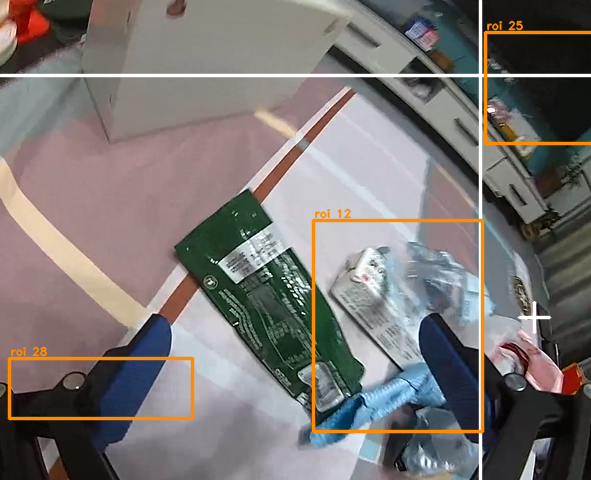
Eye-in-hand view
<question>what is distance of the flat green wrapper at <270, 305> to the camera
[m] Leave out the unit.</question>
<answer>0.160</answer>
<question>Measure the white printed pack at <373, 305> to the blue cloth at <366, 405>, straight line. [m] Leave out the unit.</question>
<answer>0.071</answer>
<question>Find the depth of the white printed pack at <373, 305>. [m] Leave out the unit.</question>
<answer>0.209</answer>
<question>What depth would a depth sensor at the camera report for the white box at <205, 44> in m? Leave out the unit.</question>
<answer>0.155</answer>
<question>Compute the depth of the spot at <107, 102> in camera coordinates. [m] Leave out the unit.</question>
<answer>0.159</answer>
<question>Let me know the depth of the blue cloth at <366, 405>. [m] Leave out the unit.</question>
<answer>0.164</answer>
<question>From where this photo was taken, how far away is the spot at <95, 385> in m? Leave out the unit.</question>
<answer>0.063</answer>
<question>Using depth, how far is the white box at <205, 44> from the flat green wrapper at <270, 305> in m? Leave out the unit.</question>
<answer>0.156</answer>
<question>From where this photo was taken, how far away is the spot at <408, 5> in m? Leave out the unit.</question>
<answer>1.241</answer>
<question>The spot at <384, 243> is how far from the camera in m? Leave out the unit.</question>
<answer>0.280</answer>
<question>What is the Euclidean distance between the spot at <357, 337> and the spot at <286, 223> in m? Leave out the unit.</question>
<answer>0.098</answer>
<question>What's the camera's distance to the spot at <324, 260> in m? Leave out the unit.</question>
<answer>0.231</answer>
